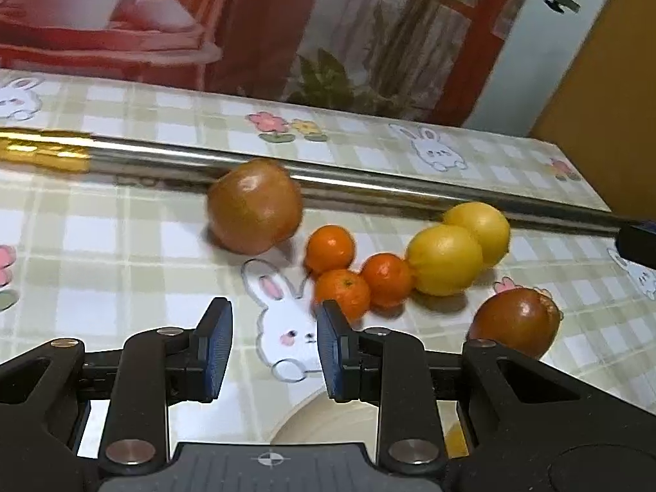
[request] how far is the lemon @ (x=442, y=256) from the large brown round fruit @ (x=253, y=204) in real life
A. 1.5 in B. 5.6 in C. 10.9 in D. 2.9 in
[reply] B
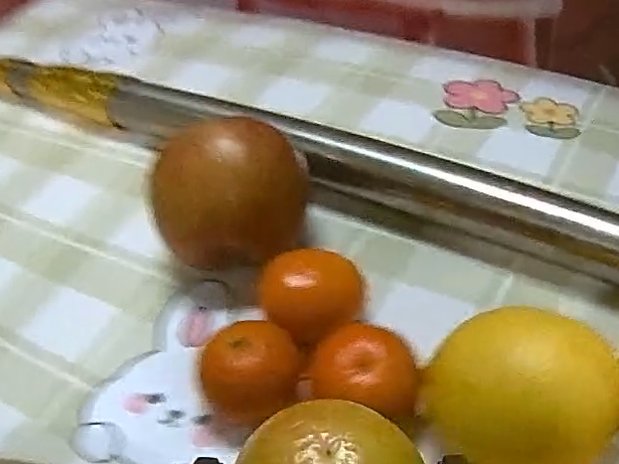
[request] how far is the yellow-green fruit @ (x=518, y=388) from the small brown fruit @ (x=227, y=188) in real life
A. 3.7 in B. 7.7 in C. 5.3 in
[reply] C
